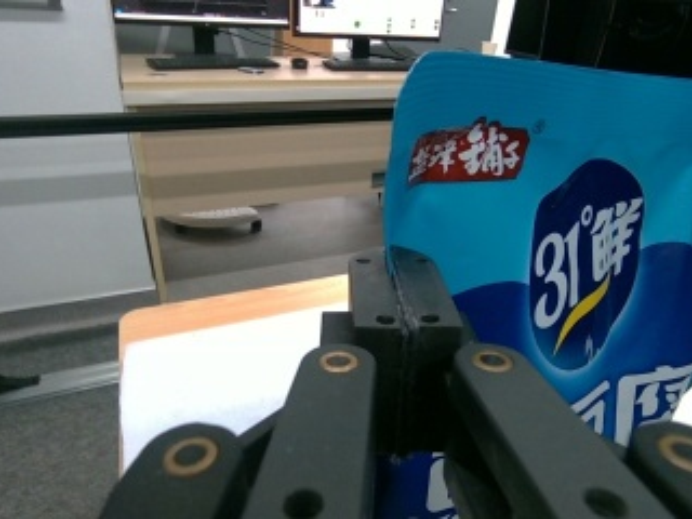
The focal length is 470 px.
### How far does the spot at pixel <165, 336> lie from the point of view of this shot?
54.5 centimetres.

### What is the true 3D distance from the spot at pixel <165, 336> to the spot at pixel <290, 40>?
200.7 centimetres.

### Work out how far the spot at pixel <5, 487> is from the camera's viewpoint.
100.2 centimetres.

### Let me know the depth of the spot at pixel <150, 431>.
40.8 centimetres.

